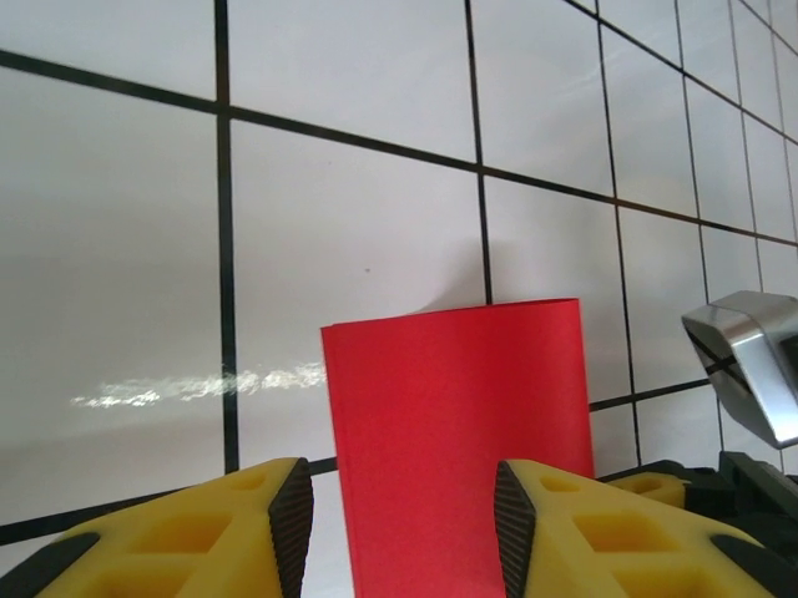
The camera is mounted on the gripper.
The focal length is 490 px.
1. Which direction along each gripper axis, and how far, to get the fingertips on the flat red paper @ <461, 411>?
Right: 2.0 centimeters, down: 3.4 centimeters and forward: 6.3 centimeters
